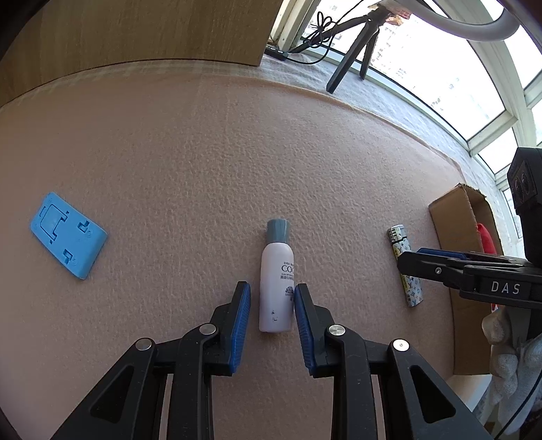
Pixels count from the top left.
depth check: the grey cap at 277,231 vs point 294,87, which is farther point 294,87
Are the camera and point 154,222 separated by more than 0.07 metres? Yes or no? yes
